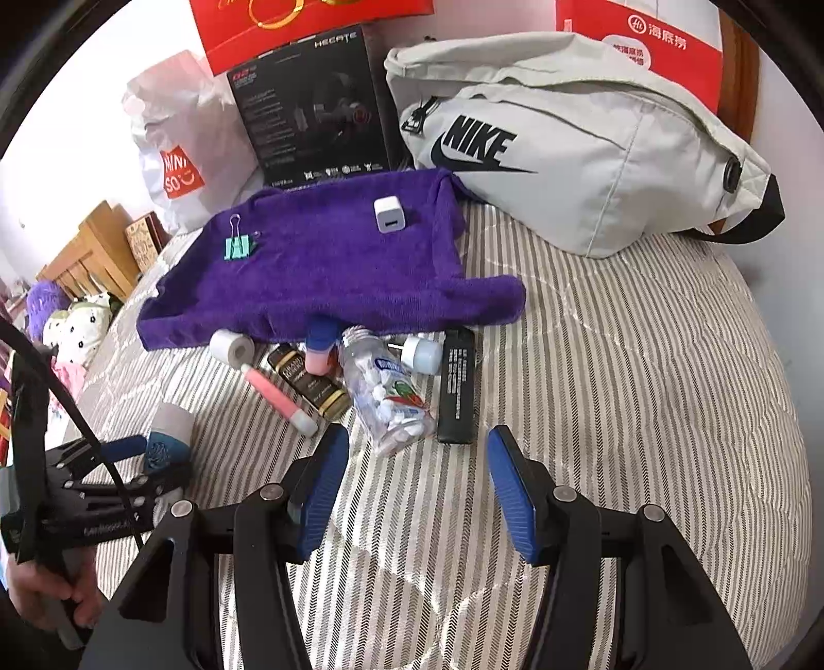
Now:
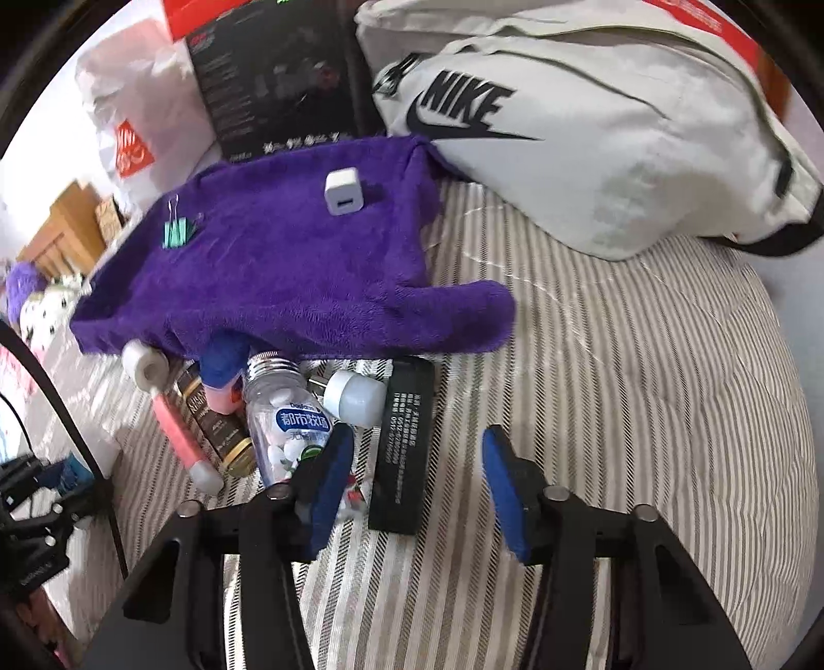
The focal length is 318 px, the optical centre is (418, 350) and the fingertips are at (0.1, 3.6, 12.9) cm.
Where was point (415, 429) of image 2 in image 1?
[465, 371]
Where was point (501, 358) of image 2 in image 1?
[518, 327]
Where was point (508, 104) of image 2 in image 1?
[512, 146]
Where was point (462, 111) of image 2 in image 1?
[477, 150]
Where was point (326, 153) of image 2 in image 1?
[368, 183]
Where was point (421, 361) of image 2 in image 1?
[465, 329]
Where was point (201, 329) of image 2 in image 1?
[296, 314]
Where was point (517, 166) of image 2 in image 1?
[521, 192]
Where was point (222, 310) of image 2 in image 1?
[315, 300]
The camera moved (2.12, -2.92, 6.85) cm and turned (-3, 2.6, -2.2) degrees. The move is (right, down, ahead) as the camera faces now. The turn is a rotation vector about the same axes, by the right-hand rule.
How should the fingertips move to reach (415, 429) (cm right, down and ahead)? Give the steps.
In image 1: (465, 371)
Lens distortion: small
With the camera's turn undone = (465, 371) rotated by (3, -2.6, 2.2) degrees = (450, 356)
Shift in y = 356 - 429 = -73 px
Pixels from centre = 356 - 350 = 6 px
Depth = (focal length · move down - pixels from centre · move ahead) / shift = (318 · (-2.92) - 6 · 6.85) / (-73) = (-928.56 - 41.1) / (-73) = -969.66 / (-73) = 13.3 cm
Right of the camera = (x - centre x) · depth / focal length = (415 - 418) · 13.3 / 318 = -0.1 cm
Down from the camera = (y - centre y) · depth / focal length = (429 - 350) · 13.3 / 318 = 3.3 cm
Offset = (right, down, depth) - fingertips = (-0.1, 3.3, 13.3) - (0.1, 3.6, 12.9) = (-0.2, -0.3, 0.4) cm
Between the fingers? yes
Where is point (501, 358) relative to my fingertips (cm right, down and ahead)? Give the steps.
In image 1: (518, 327)
Lens distortion: small
With the camera's turn undone = (518, 327) rotated by (3, -2.6, 2.2) degrees = (504, 314)
Shift in y = 314 - 358 = -44 px
Pixels from centre = 314 - 350 = -36 px
Depth = (focal length · move down - pixels from centre · move ahead) / shift = (318 · (-2.92) - (-36) · 6.85) / (-44) = (-928.56 - (-246.6)) / (-44) = -681.96 / (-44) = 15.5 cm
Right of the camera = (x - centre x) · depth / focal length = (501 - 418) · 15.5 / 318 = 4.0 cm
Down from the camera = (y - centre y) · depth / focal length = (358 - 350) · 15.5 / 318 = 0.4 cm
Offset = (right, down, depth) - fingertips = (4.0, 0.4, 15.5) - (0.1, 3.6, 12.9) = (3.9, -3.2, 2.6) cm
Between the fingers? no
